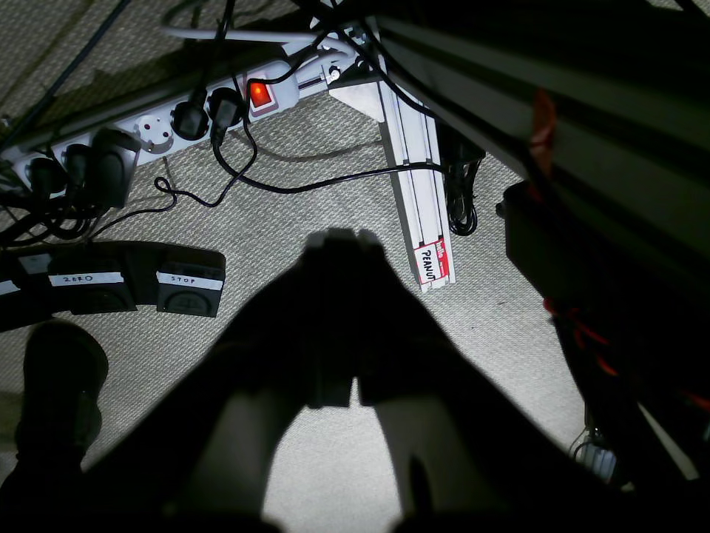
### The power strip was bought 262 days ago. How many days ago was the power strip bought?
The power strip was bought 262 days ago.

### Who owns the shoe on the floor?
Can't tell from the photo.

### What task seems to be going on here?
It isn't clear, but the gripper seems to be held over a floor with cables and pedals, perhaps during equipment setup.

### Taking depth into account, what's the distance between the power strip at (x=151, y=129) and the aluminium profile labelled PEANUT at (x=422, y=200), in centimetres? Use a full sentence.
A string stretched from the power strip at (x=151, y=129) to the aluminium profile labelled PEANUT at (x=422, y=200) would measure 32.3 cm.

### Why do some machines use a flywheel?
A flywheel stores rotational energy and helps keep the machine's speed steady.

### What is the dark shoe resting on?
Carpet

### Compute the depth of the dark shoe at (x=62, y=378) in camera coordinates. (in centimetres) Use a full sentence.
The camera's distance to the dark shoe at (x=62, y=378) comes out to 54.9 cm.

